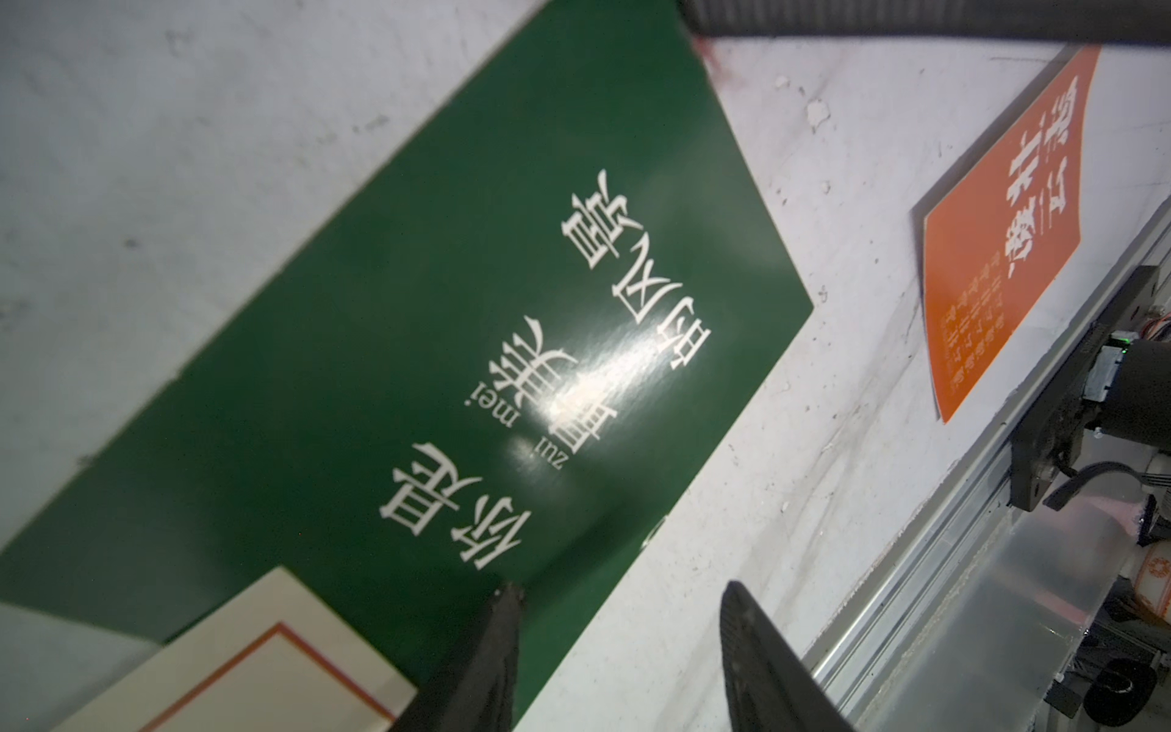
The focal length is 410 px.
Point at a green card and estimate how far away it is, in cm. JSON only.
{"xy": [445, 423], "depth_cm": 8.0}
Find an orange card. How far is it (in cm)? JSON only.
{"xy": [1002, 230], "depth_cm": 17.9}
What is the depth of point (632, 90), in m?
0.083
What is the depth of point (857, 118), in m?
0.118
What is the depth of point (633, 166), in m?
0.087
